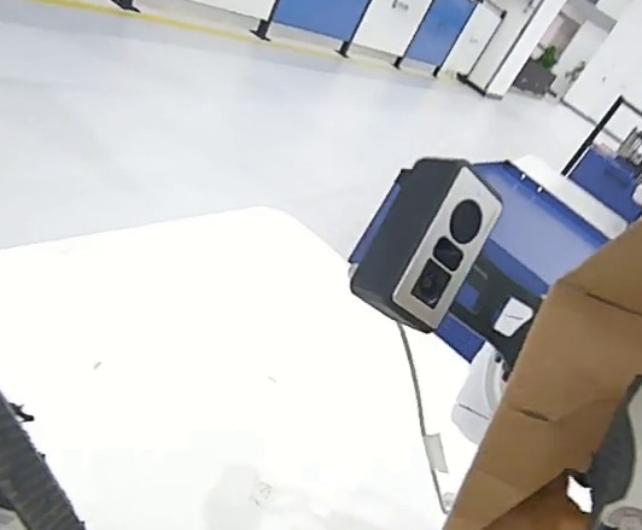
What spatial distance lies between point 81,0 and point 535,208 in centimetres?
325.7

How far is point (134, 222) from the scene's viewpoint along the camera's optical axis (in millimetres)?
1938

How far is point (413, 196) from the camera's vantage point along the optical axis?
0.24 meters

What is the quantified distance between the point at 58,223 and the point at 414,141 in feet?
10.69

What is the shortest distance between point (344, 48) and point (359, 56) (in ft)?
1.51

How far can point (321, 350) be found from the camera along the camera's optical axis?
63.0 cm

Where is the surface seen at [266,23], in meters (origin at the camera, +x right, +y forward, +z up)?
(-0.403, 4.656, 1.780)

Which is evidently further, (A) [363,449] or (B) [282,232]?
(B) [282,232]

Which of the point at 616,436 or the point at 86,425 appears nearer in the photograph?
the point at 616,436

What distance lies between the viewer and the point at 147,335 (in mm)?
522

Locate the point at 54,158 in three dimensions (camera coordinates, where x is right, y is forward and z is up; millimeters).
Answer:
(-882, 2026, 347)

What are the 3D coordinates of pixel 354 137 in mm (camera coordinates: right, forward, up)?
(222, 3952, 821)

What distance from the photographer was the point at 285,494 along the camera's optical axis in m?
0.44

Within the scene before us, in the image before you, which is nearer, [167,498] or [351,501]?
[167,498]

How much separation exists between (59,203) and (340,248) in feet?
3.75

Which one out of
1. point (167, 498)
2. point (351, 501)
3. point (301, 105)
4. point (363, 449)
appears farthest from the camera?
point (301, 105)

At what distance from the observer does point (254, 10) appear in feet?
14.76

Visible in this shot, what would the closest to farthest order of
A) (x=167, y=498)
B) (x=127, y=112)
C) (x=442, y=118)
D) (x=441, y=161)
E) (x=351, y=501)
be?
(x=441, y=161) < (x=167, y=498) < (x=351, y=501) < (x=127, y=112) < (x=442, y=118)

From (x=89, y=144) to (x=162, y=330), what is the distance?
6.197ft

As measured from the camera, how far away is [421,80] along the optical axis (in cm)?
626.4

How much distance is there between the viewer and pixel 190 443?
441mm

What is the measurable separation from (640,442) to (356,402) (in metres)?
0.50

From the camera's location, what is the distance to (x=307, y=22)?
496.0cm
